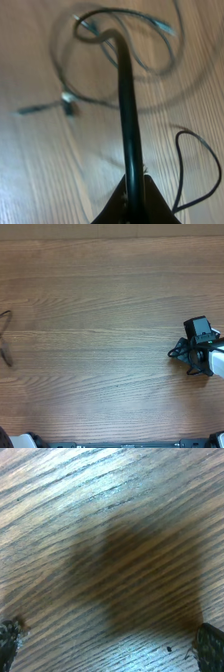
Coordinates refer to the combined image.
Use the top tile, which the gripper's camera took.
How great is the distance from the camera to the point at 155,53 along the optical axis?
354mm

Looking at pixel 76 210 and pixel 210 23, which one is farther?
pixel 210 23

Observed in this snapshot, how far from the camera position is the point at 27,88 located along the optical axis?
1.120ft

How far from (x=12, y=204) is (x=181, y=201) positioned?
27.5cm

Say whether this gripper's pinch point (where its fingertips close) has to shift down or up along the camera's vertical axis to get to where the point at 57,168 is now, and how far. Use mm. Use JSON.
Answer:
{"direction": "down", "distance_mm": 58}

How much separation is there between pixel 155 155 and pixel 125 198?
29.1 cm

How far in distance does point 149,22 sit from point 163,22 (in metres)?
0.026

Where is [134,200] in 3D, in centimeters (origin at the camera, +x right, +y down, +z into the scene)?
(0.8, 3.0, 6.9)

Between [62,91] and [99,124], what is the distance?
0.263 feet

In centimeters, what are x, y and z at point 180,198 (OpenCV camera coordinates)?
(12.1, 15.4, 34.5)

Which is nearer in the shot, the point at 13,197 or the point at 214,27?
the point at 13,197

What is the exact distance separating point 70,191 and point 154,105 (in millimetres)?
200

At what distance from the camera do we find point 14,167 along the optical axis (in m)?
0.335

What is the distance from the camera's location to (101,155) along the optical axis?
342mm

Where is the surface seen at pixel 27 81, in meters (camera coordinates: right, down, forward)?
(-0.133, -0.048, 0.342)

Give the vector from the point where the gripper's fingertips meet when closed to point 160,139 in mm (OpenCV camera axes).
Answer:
(73, 14, 253)

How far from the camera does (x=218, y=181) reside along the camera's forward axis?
1.148 feet

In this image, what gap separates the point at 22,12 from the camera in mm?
346

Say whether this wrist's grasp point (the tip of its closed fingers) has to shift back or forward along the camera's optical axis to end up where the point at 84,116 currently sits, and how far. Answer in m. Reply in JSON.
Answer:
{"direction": "forward", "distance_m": 0.249}

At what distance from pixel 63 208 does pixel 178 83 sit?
0.287 m

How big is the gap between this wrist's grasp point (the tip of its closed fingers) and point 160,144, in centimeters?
26.4

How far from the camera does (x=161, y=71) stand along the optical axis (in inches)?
13.90

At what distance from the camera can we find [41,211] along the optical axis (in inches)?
13.15

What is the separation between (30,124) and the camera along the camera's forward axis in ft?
1.113
